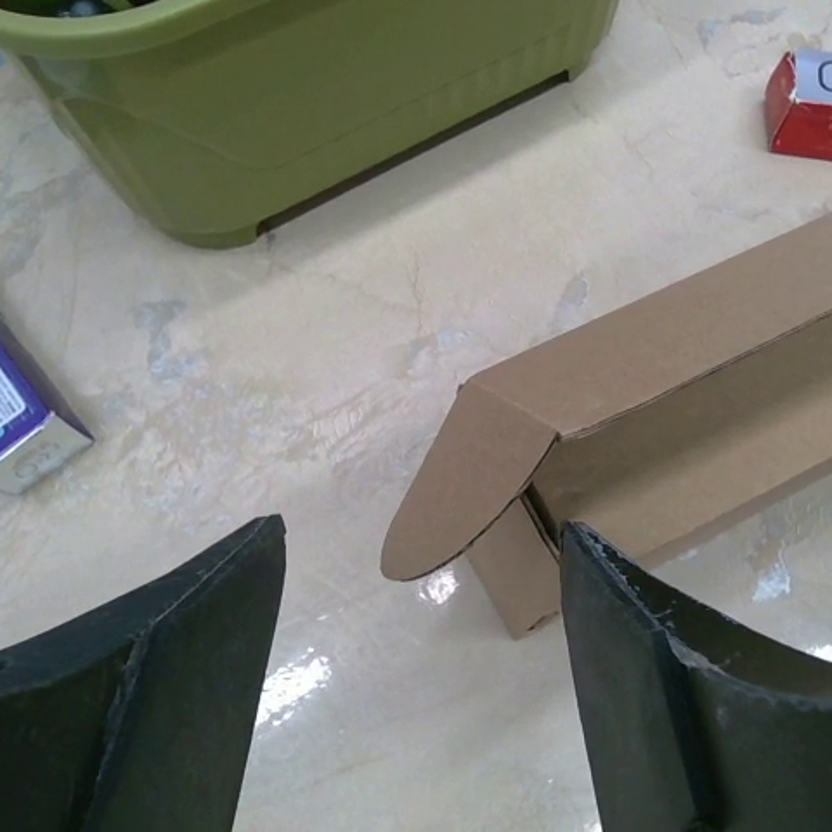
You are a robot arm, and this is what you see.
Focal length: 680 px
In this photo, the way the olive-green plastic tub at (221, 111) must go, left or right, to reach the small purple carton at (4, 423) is left.
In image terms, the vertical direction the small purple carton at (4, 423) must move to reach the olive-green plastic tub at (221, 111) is up.
